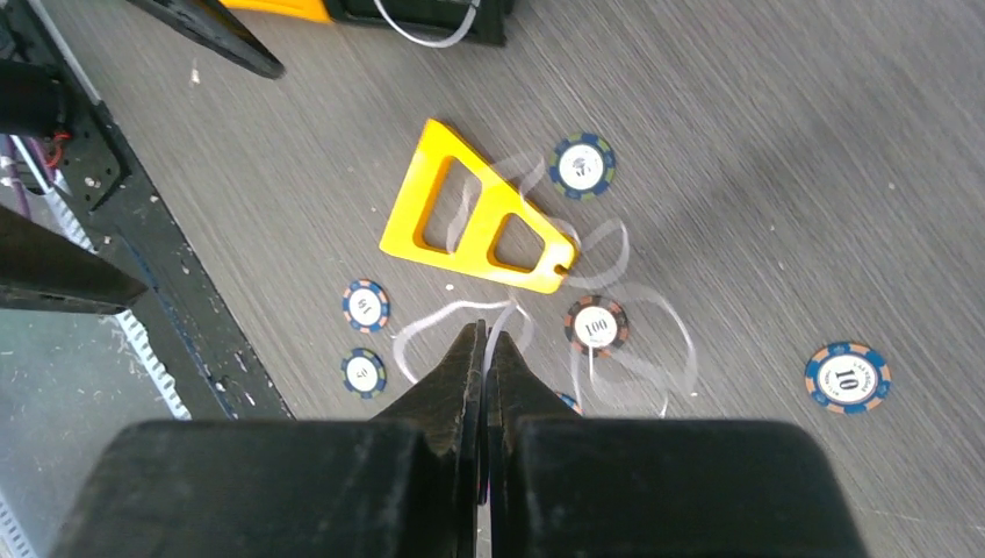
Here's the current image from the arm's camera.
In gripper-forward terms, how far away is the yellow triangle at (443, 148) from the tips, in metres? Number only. 0.190
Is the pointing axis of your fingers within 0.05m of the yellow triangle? No.
